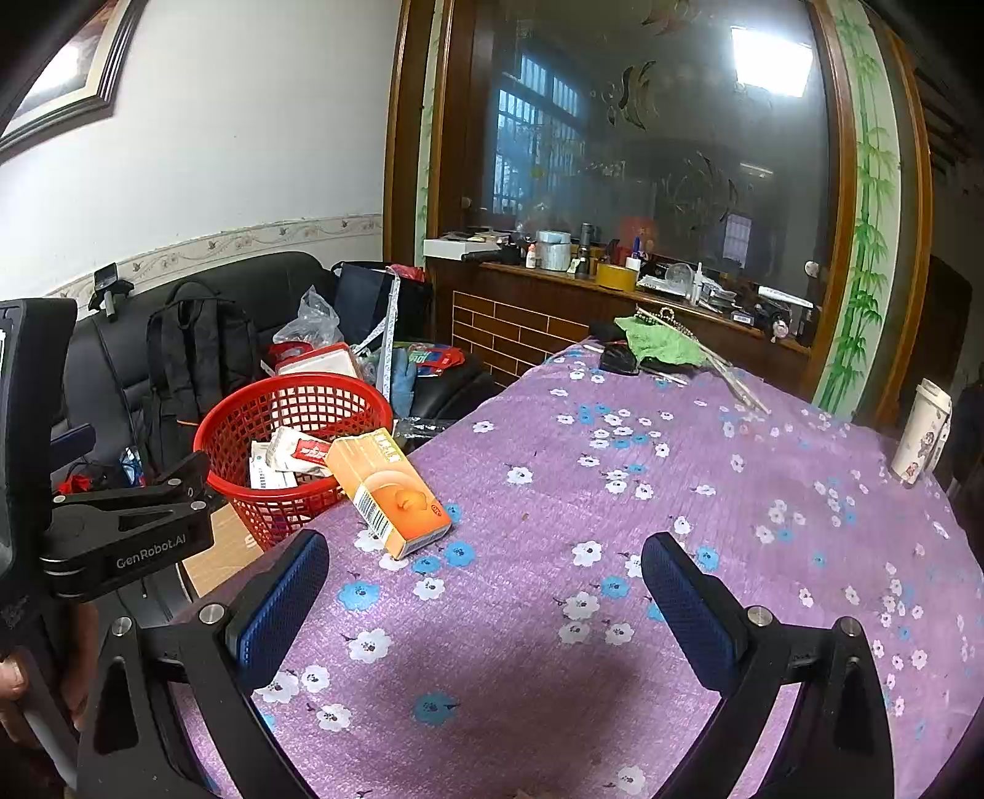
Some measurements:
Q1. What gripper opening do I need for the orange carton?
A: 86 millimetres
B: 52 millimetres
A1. B

